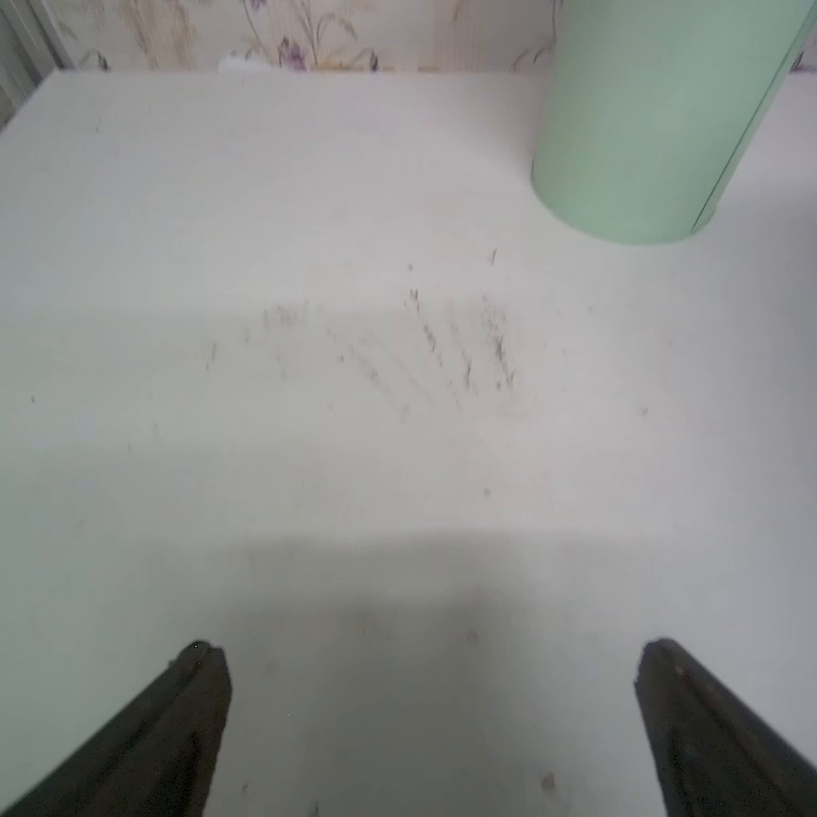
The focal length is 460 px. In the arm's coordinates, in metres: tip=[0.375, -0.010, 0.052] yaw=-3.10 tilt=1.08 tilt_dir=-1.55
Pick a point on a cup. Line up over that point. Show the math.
Cup: pixel (641, 128)
Going straight down, the gripper lands at: (430, 686)
Gap right in the picture: about 0.089 m
Gap up in the picture: about 0.191 m
Picture right, in the arm's axes = (cos(yaw), sin(yaw)) = (cos(-3.10), sin(-3.10)) = (-0.999, -0.042)
Picture up, in the arm's axes = (-sin(yaw), cos(yaw)) = (0.042, -0.999)
Move = gap right * picture right + gap up * picture up = 0.089 * (-0.999, -0.042) + 0.191 * (0.042, -0.999) = (-0.081, -0.195) m
Goal = tip + move = (0.375, -0.010) + (-0.081, -0.195) = (0.294, -0.205) m
Length of the move = sqrt((-0.081)^2 + (-0.195)^2) = 0.211 m
Lined up already (within 0.02 m)? 0.211 >= 0.02, so no
